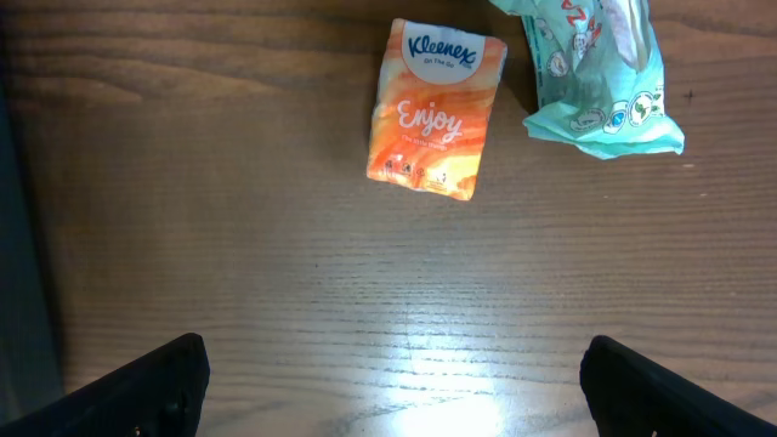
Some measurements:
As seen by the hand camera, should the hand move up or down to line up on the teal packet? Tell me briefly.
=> Should be up.
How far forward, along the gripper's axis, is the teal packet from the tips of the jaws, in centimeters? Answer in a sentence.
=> That'd be 9.7 cm.
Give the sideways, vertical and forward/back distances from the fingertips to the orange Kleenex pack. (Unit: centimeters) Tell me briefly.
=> About 2.0 cm right, 3.8 cm up and 10.8 cm forward.
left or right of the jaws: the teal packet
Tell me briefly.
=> Right.
